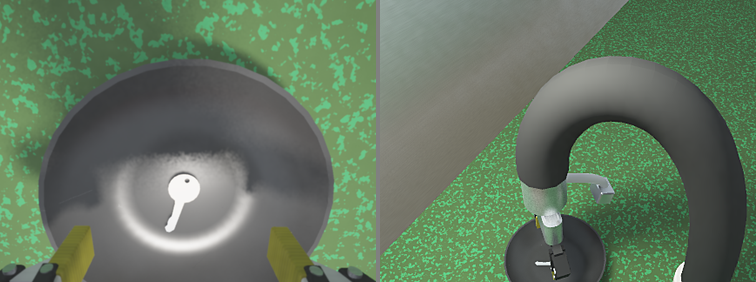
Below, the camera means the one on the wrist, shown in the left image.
Question: Is the key at (181, 195) less than 100 millimeters from the gripper's fingertips?
Answer: Yes

